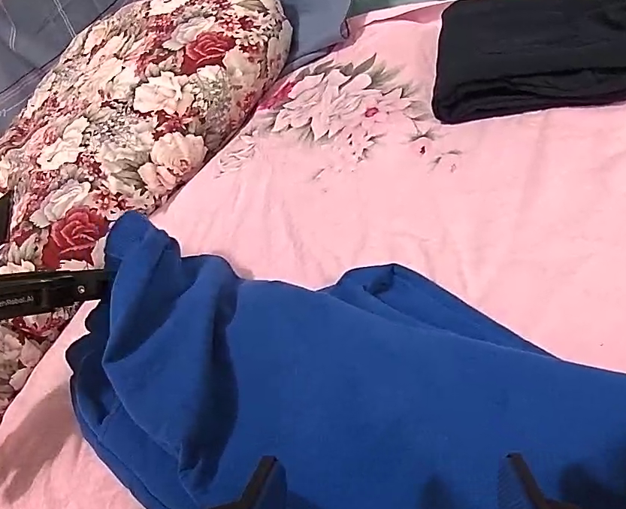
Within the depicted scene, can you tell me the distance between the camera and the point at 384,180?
364 millimetres

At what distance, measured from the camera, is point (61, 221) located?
445mm

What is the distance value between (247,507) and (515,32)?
0.416m

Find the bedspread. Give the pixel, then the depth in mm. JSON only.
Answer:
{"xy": [552, 212], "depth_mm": 267}

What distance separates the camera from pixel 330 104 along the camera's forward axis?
19.37 inches

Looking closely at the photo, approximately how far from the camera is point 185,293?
0.276m

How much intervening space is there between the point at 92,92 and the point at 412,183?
48.4cm

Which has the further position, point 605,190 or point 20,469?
point 20,469

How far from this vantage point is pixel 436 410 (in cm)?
17.7

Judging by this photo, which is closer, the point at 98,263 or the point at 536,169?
the point at 536,169

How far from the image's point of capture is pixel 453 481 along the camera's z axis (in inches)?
6.10

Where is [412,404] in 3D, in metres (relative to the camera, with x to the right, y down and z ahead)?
(0.041, 0.062, 0.183)

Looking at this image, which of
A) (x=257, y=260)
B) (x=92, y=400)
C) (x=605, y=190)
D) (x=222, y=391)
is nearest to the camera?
(x=222, y=391)

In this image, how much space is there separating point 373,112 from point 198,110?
0.724ft

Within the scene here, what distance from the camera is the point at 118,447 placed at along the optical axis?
25.5cm

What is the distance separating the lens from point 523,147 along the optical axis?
323 mm

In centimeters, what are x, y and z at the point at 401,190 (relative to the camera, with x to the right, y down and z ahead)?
(6.6, -5.0, 34.7)

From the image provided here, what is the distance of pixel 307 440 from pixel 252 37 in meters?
0.532
